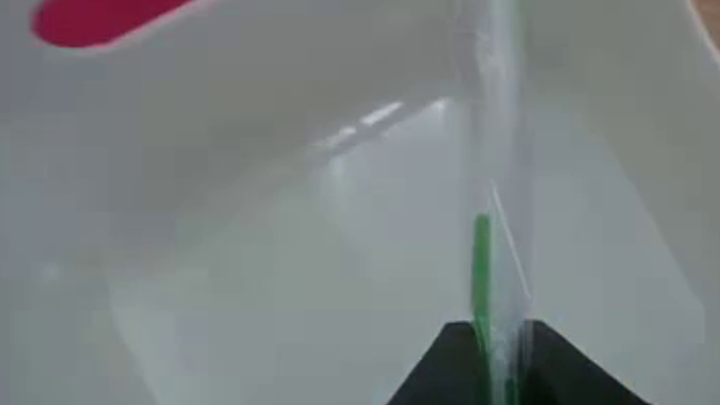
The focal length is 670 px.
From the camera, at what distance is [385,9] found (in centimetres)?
16.9

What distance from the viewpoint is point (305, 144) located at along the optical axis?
167mm

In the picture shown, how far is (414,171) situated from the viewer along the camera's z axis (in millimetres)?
163

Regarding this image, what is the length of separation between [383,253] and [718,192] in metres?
0.08

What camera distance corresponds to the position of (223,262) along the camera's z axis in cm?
16.4

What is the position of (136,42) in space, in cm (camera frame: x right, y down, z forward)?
(-5.3, -3.9, 17.0)

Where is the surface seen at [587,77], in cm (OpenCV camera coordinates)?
(5.7, -3.1, 16.2)

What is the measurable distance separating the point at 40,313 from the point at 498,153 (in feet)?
0.38

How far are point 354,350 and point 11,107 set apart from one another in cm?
10.1

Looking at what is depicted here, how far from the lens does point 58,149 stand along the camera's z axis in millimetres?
170

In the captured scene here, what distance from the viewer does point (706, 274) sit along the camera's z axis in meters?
0.15

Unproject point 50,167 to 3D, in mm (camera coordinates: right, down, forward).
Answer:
(-74, -8, 170)

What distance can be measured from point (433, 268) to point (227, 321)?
50mm

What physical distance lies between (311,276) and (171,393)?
42 millimetres

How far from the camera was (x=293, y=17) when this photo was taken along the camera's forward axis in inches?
6.66

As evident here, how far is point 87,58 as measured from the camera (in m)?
0.17

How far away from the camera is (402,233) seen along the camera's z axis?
0.16 m
